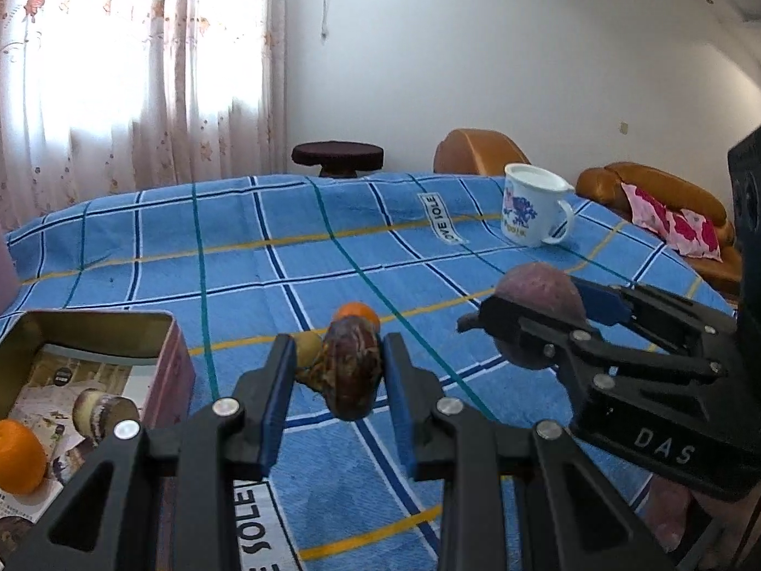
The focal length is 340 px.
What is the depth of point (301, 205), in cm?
40.8
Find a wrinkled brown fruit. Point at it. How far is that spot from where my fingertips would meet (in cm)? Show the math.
Where the fingertips would meet: pixel (337, 346), depth ≈ 13.1 cm
Wrinkled brown fruit: pixel (351, 372), depth ≈ 10.8 cm
Forward = object depth - fingertip depth = 10.8 - 13.1 = -2.3 cm
Right of the fingertips ≈ 0.5 cm
Down from the fingertips ≈ 0.3 cm
Total distance = √(forward² + right² + down²) = √((-2.3)² + 0.5² + 0.3²) = 2.4 cm
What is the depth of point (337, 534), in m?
0.118
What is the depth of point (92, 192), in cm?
95.3
